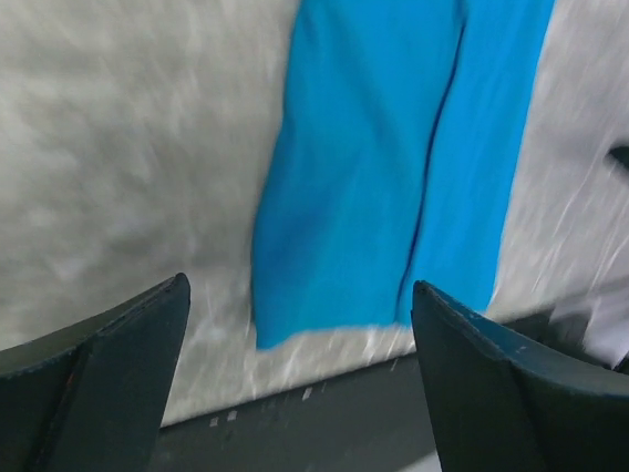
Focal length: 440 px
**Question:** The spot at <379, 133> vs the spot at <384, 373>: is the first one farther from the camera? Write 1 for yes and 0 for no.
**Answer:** 0

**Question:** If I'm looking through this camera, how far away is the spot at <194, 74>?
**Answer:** 18.6 cm

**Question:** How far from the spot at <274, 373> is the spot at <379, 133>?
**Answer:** 15.5 cm

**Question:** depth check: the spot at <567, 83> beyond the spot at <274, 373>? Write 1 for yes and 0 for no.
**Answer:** 1

